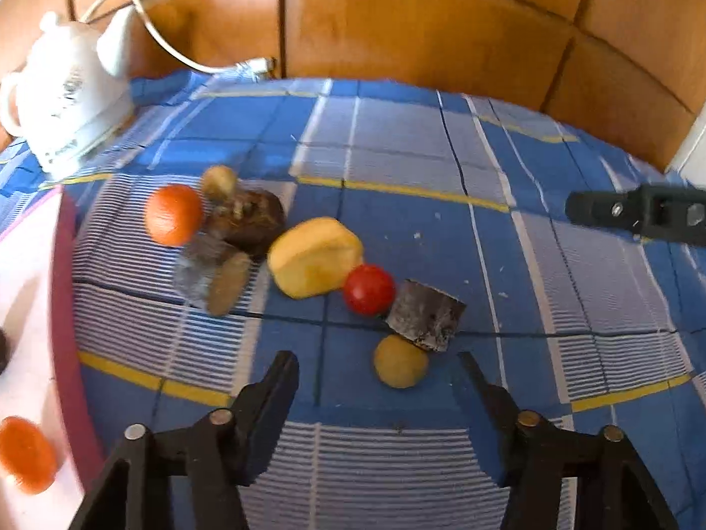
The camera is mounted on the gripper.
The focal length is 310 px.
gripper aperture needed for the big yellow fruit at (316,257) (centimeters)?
Around 4.8 cm
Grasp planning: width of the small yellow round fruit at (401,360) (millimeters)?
Around 25 mm
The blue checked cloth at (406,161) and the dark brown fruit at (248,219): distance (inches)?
Around 5.5 in
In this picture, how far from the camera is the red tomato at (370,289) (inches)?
Around 5.8 in
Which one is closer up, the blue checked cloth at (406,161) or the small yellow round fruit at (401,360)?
The small yellow round fruit
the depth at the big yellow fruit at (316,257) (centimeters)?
Around 15.1 cm
